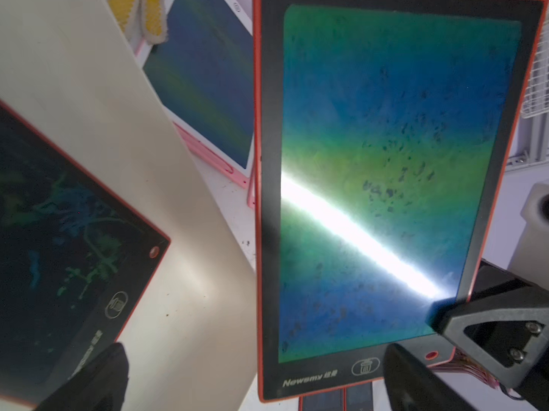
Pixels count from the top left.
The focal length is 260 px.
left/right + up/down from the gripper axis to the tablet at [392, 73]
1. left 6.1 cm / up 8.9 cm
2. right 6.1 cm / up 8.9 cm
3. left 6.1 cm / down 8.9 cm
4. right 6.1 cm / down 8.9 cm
2
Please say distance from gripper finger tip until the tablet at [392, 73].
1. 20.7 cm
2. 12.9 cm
2
